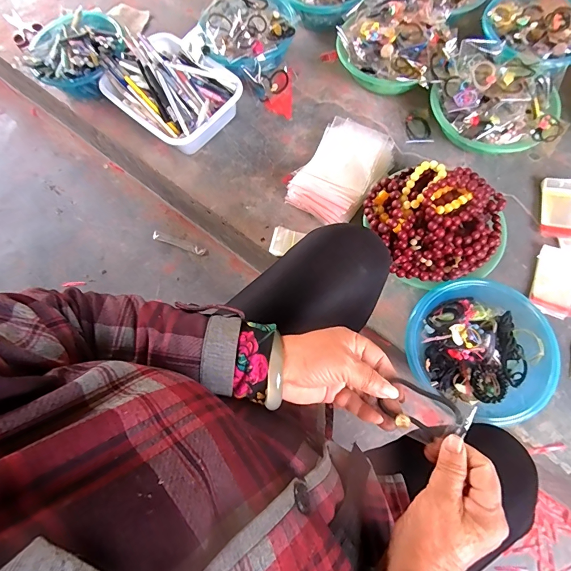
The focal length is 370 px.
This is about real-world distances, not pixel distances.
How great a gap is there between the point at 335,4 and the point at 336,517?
100.3 centimetres

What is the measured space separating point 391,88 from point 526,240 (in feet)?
1.365

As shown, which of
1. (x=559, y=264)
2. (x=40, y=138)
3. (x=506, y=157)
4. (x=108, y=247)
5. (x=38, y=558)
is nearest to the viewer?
(x=38, y=558)

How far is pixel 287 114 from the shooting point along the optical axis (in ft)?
2.715

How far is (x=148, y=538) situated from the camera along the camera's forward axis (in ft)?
0.546

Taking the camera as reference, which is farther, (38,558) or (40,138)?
(40,138)

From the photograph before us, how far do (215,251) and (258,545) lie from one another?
798mm

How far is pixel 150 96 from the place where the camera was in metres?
0.758

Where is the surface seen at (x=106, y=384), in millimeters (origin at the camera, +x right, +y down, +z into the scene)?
(-113, 62, 230)

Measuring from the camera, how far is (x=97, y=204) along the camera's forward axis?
3.269 feet

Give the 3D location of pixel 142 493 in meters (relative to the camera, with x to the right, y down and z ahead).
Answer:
(-0.070, 0.102, 0.179)

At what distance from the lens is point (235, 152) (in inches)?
31.68

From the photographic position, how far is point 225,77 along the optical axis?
2.548 feet

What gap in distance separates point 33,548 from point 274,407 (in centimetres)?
23.0

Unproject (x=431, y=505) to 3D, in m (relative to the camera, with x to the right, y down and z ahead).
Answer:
(0.113, 0.171, 0.284)

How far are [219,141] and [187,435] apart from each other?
28.99 inches

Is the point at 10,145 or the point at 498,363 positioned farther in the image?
the point at 10,145

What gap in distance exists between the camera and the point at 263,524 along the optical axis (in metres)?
0.203

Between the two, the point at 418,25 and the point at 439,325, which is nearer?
the point at 439,325

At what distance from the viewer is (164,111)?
29.91 inches

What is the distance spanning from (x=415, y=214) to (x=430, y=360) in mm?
251

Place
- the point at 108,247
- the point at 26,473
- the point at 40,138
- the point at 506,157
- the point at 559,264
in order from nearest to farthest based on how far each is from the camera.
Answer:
1. the point at 26,473
2. the point at 559,264
3. the point at 506,157
4. the point at 108,247
5. the point at 40,138

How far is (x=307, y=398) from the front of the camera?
35.0 cm
